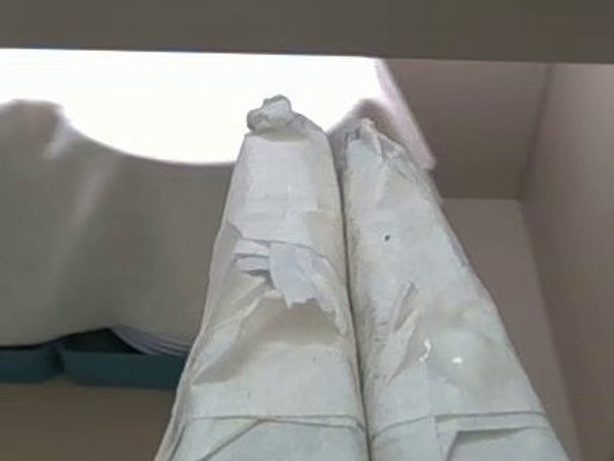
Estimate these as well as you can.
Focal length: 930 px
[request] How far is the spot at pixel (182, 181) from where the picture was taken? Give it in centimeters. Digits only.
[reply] 64
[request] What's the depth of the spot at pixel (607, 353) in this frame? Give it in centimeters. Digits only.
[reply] 72
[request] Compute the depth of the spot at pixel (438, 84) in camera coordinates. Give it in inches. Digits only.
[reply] 36
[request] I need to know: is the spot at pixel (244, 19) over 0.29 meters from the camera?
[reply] Yes.
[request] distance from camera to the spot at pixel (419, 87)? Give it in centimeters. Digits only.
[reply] 92
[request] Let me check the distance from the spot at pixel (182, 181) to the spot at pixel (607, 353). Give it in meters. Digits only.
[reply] 0.34
